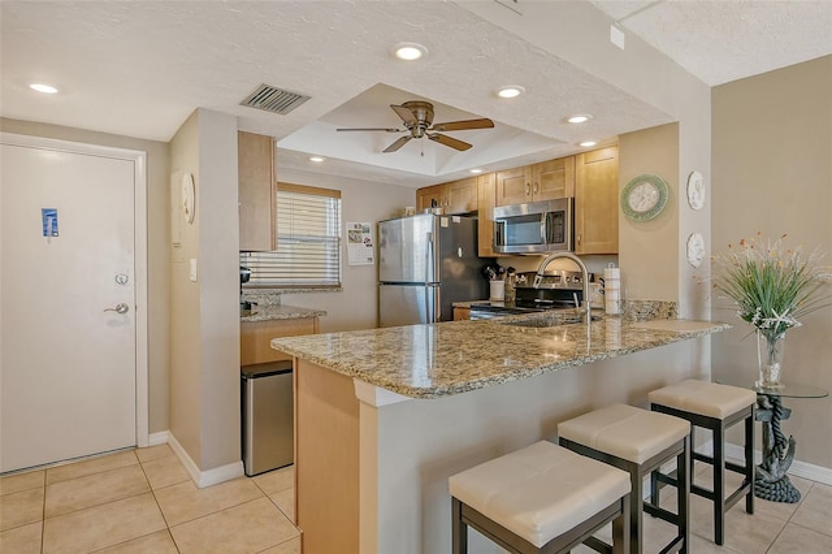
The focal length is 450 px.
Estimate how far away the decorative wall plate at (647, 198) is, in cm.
285.9
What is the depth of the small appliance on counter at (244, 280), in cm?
335.2
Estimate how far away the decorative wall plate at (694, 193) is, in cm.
282.8
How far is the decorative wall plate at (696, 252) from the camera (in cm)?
284.3
